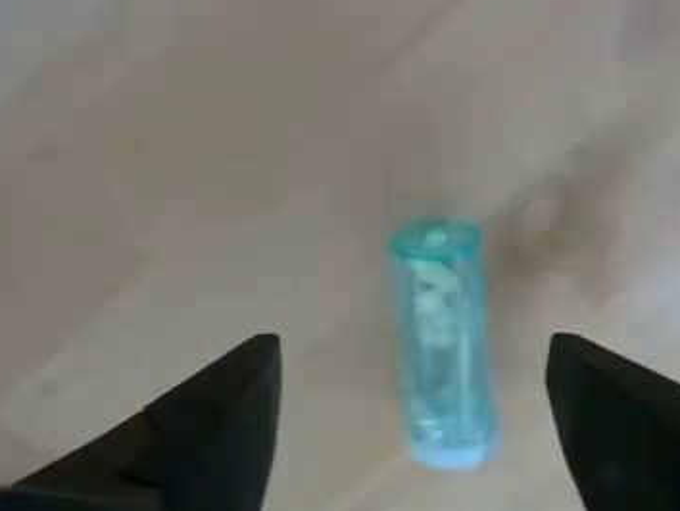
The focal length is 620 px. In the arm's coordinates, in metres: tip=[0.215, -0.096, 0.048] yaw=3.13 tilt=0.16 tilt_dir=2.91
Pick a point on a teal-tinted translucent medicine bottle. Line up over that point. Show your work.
Teal-tinted translucent medicine bottle: pixel (437, 244)
Where the gripper would land: (358, 247)
Gap right in the picture ≈ 0.020 m
Gap up in the picture ≈ 0.002 m
Picture right, in the arm's axes = (cos(yaw), sin(yaw)) = (cos(3.13), sin(3.13)) = (-1.000, 0.012)
Picture up, in the arm's axes = (-sin(yaw), cos(yaw)) = (-0.012, -1.000)
Move = gap right × picture right + gap up × picture up = 0.020 × (-1.000, 0.012) + 0.002 × (-0.012, -1.000) = (-0.020, -0.002) m
New position = tip + move = (0.215, -0.096) + (-0.020, -0.002) = (0.195, -0.098) m
Distance to move = √((-0.020)² + (-0.002)²) = 0.02010 m
Lined up before moving (within 0.02 m)? 0.02010 ≥ 0.02, so no
